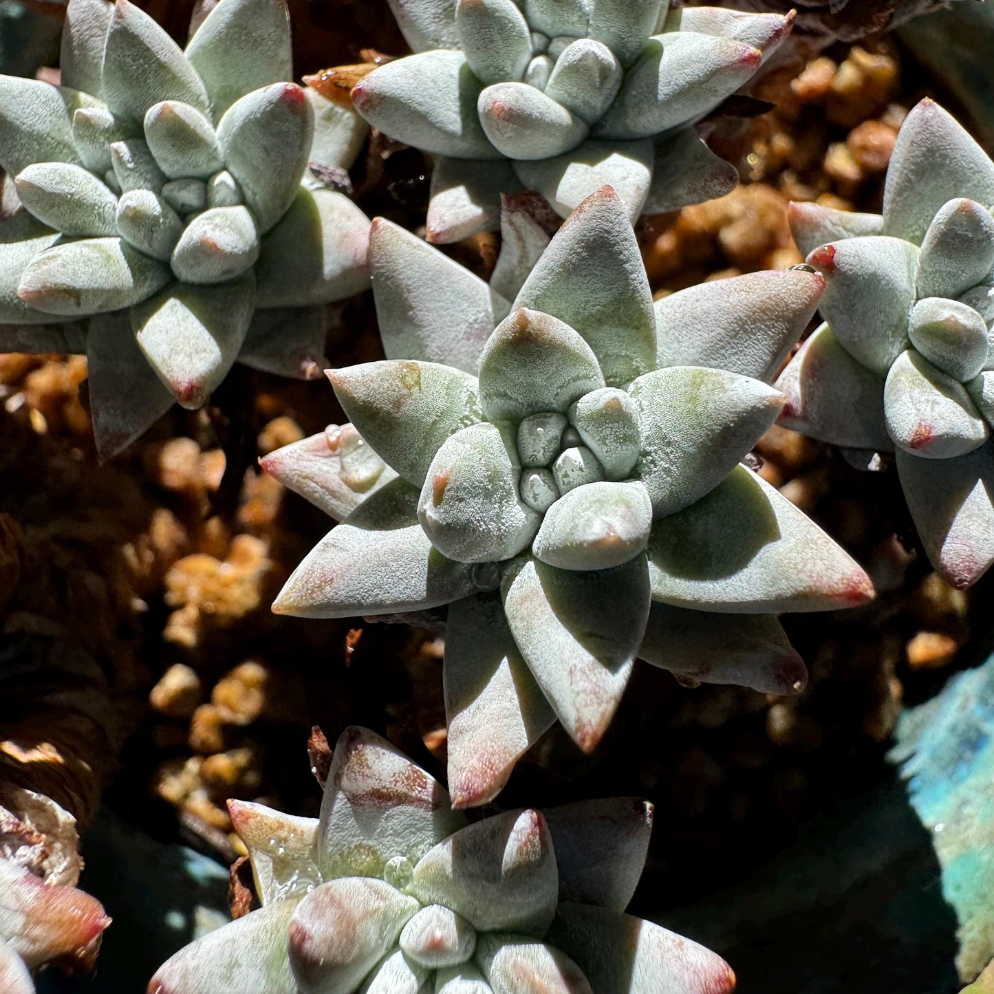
Which is further off, the thick fleshy leaf at (750, 556) or the spot at pixel (762, 246)?
the spot at pixel (762, 246)
which is nearer, the succulent rosette at (567, 485) or the spot at pixel (663, 789)
the succulent rosette at (567, 485)
Please report the distance between the lens and the spot at pixel (143, 154).
15.0 cm
